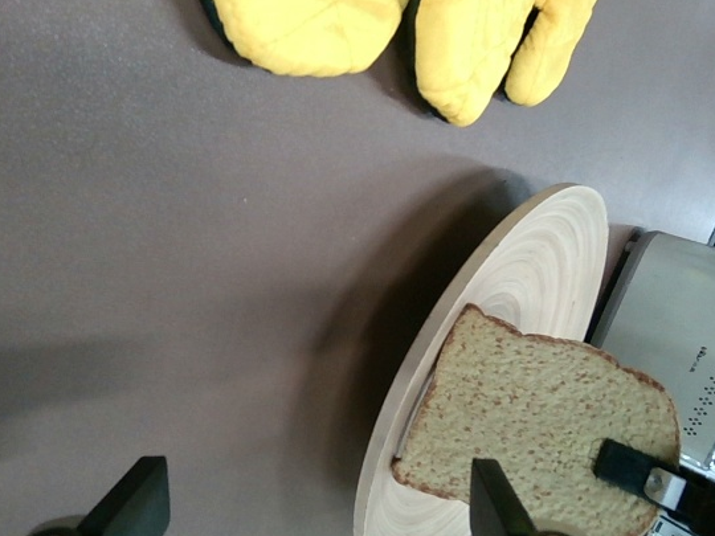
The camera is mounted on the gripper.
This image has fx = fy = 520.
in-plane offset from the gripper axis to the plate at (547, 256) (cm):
15 right; 7 up
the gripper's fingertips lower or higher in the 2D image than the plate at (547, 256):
lower
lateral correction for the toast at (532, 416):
right
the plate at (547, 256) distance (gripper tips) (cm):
27
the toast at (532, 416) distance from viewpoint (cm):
28
